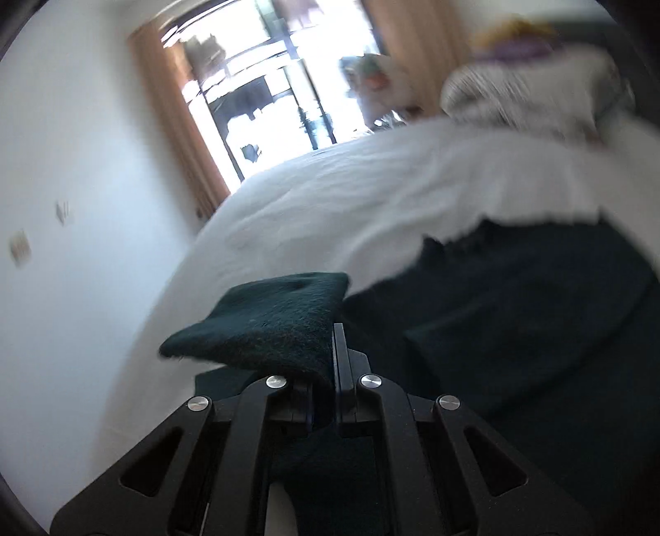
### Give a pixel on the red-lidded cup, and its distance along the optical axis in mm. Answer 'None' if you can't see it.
None

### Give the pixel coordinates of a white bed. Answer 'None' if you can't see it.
[330, 206]

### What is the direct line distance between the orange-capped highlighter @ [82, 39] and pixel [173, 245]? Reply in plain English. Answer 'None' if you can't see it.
None

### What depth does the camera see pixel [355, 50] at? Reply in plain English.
The distance from the camera to pixel [355, 50] is 1619 mm.

